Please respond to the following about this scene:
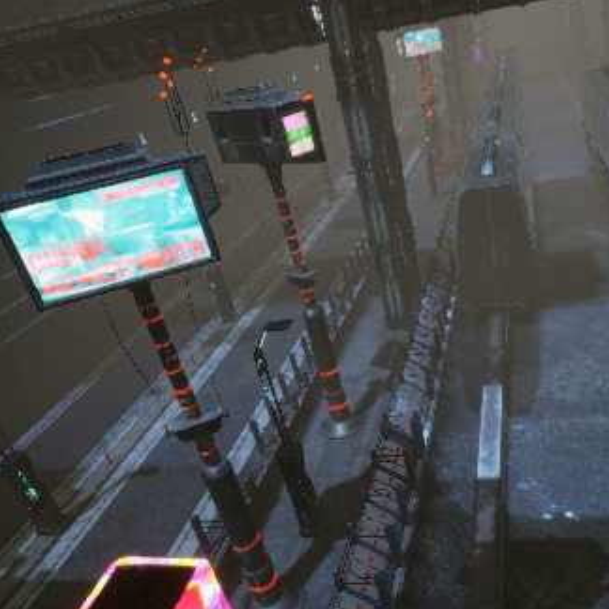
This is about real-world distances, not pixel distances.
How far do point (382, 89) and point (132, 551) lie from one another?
1658 cm

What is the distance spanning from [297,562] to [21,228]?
9.26 metres

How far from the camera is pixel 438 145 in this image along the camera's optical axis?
42.0 metres

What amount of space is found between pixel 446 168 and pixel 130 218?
36.8 metres

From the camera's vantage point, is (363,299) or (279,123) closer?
(279,123)

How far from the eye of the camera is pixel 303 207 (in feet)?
138

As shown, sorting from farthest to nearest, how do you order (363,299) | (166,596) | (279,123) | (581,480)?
(363,299), (581,480), (279,123), (166,596)

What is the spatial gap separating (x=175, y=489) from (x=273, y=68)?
37.1 m

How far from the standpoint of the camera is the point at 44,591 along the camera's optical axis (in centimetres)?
1534

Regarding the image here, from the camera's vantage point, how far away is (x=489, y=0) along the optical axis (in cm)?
1692

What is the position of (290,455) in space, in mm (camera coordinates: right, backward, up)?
(-231, -13382, -3380)

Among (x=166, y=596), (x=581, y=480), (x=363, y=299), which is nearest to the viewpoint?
(x=166, y=596)

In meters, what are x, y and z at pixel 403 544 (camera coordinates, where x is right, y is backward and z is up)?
(2.30, -13.28, -5.51)

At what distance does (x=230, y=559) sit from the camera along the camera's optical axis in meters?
13.9

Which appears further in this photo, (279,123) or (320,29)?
(320,29)

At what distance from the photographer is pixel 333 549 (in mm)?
13799

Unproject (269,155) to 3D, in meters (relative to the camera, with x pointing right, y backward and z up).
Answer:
(-0.66, -14.11, 3.33)

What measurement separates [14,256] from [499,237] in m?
16.6

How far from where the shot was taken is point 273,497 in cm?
1606

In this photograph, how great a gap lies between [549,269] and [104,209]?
74.6ft

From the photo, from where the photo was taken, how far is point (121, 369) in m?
25.7

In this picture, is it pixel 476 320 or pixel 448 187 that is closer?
pixel 476 320

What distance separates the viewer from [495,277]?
21987mm
